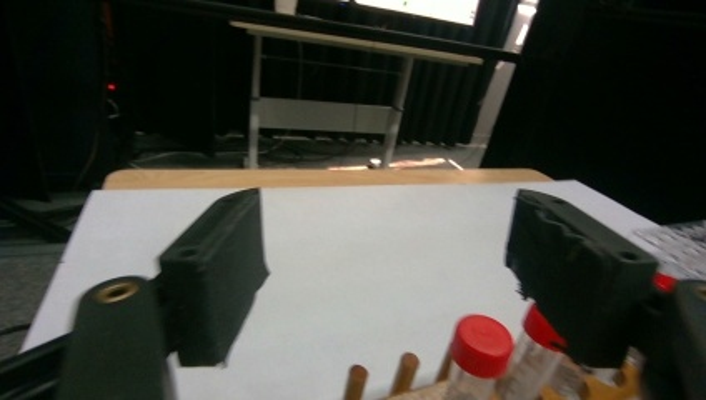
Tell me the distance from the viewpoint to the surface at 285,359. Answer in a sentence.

The camera's distance to the surface at 285,359 comes out to 25.5 cm.

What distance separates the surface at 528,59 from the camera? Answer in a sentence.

Relative to the camera, the surface at 528,59 sits at a depth of 148.9 cm.

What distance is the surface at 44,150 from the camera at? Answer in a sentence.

From where the picture was taken, the surface at 44,150 is about 116.6 cm away.

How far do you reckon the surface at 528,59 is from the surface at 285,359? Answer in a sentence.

Taking depth into account, the surface at 528,59 and the surface at 285,359 are 161.9 cm apart.

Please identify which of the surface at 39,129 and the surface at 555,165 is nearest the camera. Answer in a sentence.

Of the surface at 39,129 and the surface at 555,165, the camera is closer to the surface at 39,129.

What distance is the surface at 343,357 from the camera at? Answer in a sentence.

The depth of the surface at 343,357 is 26.6 cm.

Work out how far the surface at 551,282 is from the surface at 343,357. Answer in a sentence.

From the surface at 551,282 to the surface at 343,357 it is 21.5 cm.

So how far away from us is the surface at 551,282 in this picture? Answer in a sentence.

From where the picture was taken, the surface at 551,282 is about 8.1 cm away.

